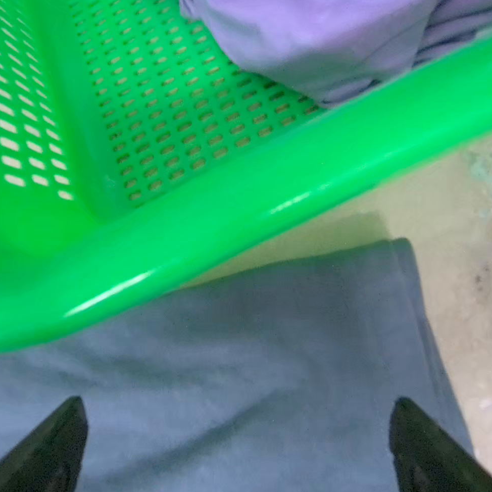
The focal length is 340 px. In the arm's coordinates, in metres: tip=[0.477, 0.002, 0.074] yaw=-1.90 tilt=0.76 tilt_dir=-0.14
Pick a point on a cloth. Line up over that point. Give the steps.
Cloth: pixel (242, 383)
Spot straight below the gripper: (256, 396)
Offset right in the image ≈ -0.006 m
Offset up in the image ≈ 0.004 m
Image right, in the arm's axes = (cos(yaw), sin(yaw)) = (cos(-1.90), sin(-1.90)) = (-0.323, -0.946)
Image up, in the arm's axes = (-sin(yaw), cos(yaw)) = (0.946, -0.323)
Move = offset right × image right + offset up × image up = -0.006 × (-0.323, -0.946) + 0.004 × (0.946, -0.323) = (0.006, 0.004) m
New position = tip + move = (0.477, 0.002) + (0.006, 0.004) = (0.483, 0.006) m
Length of the move = √(0.006² + 0.004²) = 0.007 m
Lined up before moving (within 0.02 m)? 0.007 < 0.02, so yes
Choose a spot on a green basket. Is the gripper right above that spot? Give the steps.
Green basket: pixel (27, 153)
Spot straight below the gripper: (256, 396)
Offset right in the image ≈ -0.087 m
Offset up in the image ≈ 0.091 m
Image right, in the arm's axes = (cos(yaw), sin(yaw)) = (cos(-1.90), sin(-1.90)) = (-0.323, -0.946)
Image up, in the arm's axes = (-sin(yaw), cos(yaw)) = (0.946, -0.323)
Move = offset right × image right + offset up × image up = -0.087 × (-0.323, -0.946) + 0.091 × (0.946, -0.323) = (0.114, 0.053) m
New position = tip + move = (0.477, 0.002) + (0.114, 0.053) = (0.591, 0.055) m
Length of the move = √(0.114² + 0.053²) = 0.126 m
Lined up (within 0.02 m)? 0.126 ≥ 0.02, so no
